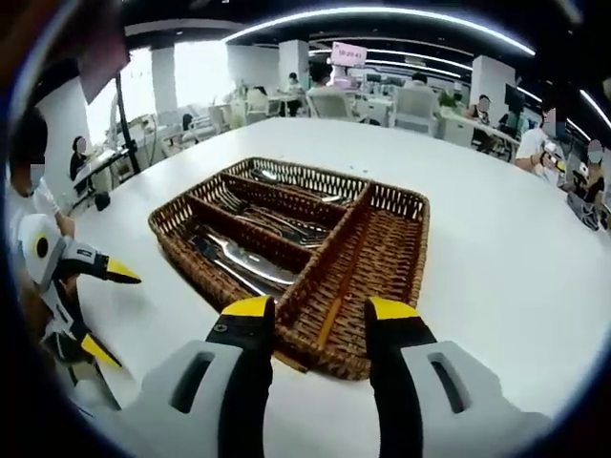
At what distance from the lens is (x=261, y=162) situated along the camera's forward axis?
1.168ft

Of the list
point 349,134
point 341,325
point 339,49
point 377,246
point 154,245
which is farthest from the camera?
point 339,49

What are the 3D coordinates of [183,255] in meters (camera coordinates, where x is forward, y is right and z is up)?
(0.191, -0.149, -0.048)

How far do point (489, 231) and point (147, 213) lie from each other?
2.083 feet

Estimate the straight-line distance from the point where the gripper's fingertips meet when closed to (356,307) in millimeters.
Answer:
59

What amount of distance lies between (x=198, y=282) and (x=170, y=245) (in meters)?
0.064

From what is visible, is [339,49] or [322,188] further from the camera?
[339,49]

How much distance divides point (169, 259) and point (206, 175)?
0.258 metres

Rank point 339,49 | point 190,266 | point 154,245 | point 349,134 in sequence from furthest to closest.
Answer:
point 339,49
point 349,134
point 154,245
point 190,266

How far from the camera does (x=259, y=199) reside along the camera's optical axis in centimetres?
29.3

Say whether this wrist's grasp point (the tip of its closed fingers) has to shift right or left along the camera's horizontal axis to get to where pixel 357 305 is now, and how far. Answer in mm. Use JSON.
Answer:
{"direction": "right", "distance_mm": 28}

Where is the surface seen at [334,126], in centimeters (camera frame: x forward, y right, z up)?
(63.6, 6.5, 29.3)

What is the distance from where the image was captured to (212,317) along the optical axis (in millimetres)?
168

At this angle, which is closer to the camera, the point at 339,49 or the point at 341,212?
the point at 341,212

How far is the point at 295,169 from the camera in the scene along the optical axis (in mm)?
322

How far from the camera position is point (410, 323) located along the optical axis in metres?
0.072

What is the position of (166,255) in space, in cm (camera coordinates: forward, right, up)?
(23.7, -22.1, -6.2)

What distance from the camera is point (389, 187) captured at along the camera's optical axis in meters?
0.252

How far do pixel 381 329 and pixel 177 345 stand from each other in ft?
0.660

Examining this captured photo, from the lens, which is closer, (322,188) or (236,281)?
(236,281)

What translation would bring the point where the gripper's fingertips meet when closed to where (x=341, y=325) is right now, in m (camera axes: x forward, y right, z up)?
(0.029, 0.012, -0.043)

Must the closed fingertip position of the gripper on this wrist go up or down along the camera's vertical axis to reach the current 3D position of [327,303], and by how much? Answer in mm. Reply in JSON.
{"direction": "down", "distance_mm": 29}

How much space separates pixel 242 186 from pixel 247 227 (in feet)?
0.381

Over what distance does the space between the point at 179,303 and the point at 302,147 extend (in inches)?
17.05

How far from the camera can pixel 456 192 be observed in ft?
0.972

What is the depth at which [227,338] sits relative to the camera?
0.207 ft

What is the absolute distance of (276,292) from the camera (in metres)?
0.186
